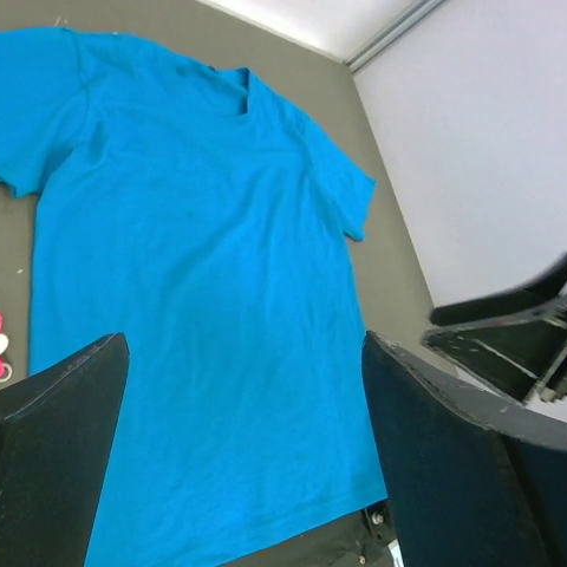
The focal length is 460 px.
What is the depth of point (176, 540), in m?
0.40
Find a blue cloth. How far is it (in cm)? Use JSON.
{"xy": [200, 206], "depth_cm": 54.3}
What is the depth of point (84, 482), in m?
0.11
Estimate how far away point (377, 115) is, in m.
0.93
